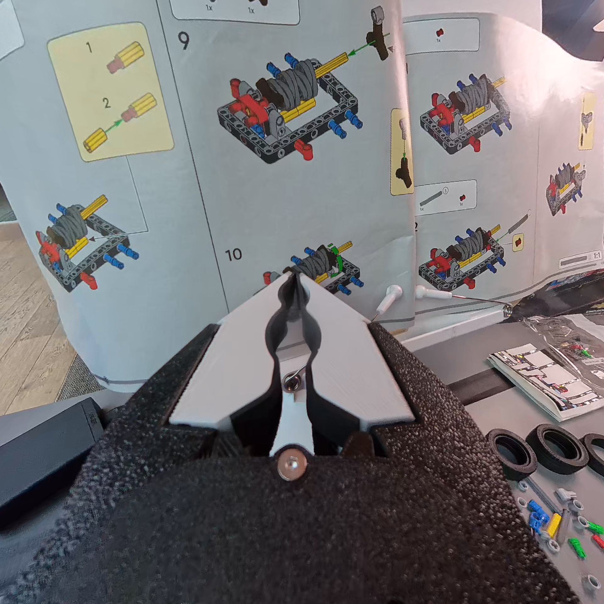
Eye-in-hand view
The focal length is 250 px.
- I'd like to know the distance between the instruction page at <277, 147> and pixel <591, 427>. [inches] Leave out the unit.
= 17.7
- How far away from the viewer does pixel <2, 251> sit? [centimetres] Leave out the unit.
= 218.2
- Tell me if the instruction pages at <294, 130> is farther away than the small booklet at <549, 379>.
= No
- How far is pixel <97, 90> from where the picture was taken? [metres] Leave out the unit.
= 0.111
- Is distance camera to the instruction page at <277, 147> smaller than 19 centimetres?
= Yes
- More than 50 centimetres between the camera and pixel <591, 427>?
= No
